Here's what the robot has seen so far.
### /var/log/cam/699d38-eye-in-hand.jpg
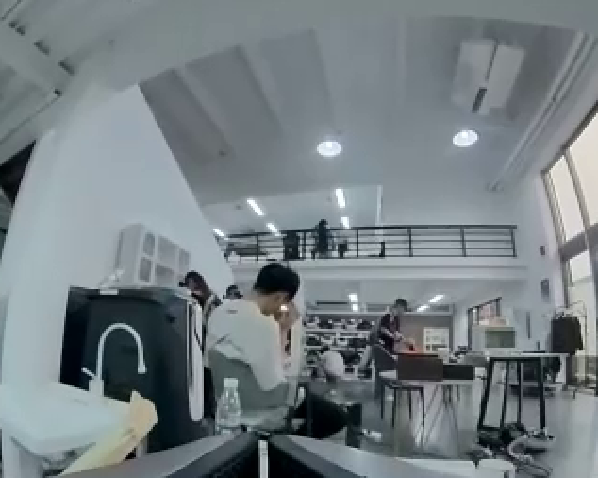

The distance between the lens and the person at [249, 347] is 3.4 feet.
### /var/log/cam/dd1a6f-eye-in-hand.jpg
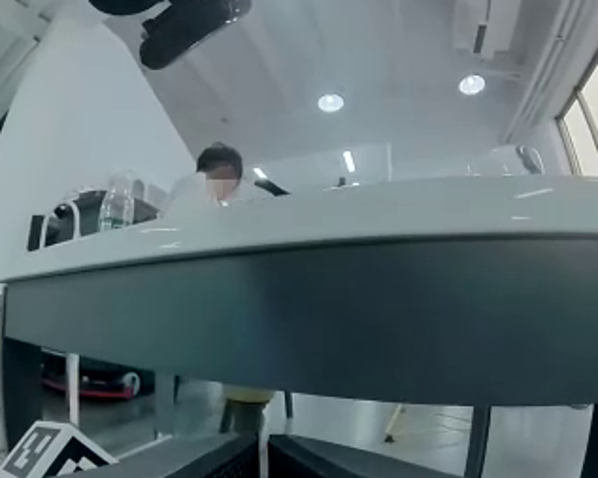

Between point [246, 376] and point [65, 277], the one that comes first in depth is point [246, 376].
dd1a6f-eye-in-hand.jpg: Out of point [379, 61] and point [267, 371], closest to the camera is point [267, 371].
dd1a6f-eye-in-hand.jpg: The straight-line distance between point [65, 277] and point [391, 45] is 20.7 feet.
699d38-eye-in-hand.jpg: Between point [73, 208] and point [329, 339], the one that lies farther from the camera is point [329, 339].
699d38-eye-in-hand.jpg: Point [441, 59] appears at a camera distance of 14.8 feet.
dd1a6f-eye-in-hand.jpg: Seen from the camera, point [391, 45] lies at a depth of 16.2 feet.
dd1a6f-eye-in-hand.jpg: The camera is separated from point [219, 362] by 0.5 feet.
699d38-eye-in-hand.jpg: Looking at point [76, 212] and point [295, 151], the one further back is point [295, 151].
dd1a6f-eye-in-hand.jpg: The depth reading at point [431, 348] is 0.4 feet.
